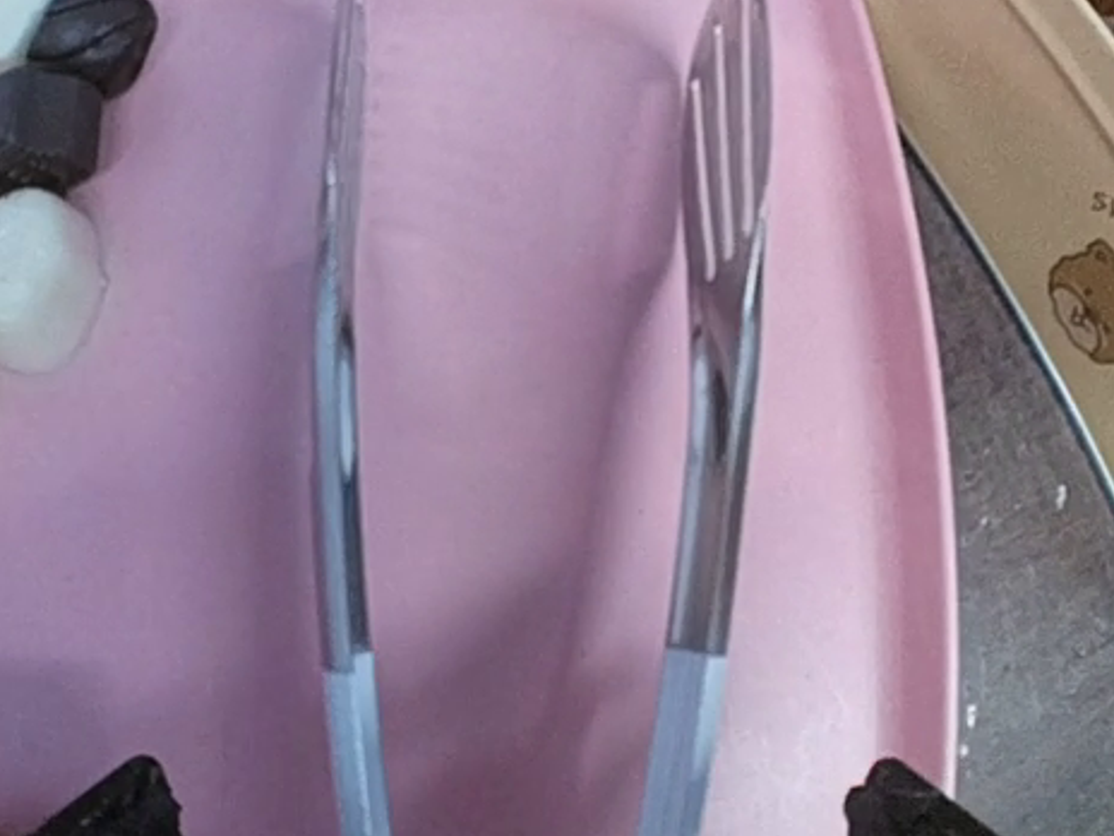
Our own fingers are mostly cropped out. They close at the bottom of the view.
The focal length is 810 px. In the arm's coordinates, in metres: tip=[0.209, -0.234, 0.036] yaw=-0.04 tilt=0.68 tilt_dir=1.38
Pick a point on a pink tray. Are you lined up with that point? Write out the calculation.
Pink tray: pixel (49, 601)
Going straight down, the gripper lands at: (493, 772)
Offset right in the picture ≈ -0.075 m
Offset up in the picture ≈ 0.024 m
Picture right, in the arm's axes = (cos(yaw), sin(yaw)) = (cos(-0.04), sin(-0.04)) = (0.999, -0.040)
Picture up, in the arm's axes = (-sin(yaw), cos(yaw)) = (0.040, 0.999)
Move = offset right · picture right + offset up · picture up = -0.075 · (0.999, -0.040) + 0.024 · (0.040, 0.999) = (-0.074, 0.027) m
Goal = tip + move = (0.209, -0.234) + (-0.074, 0.027) = (0.135, -0.207) m
Distance to move = √((-0.074)² + 0.027²) = 0.079 m
Lined up (within 0.02 m)? 0.079 ≥ 0.02, so no
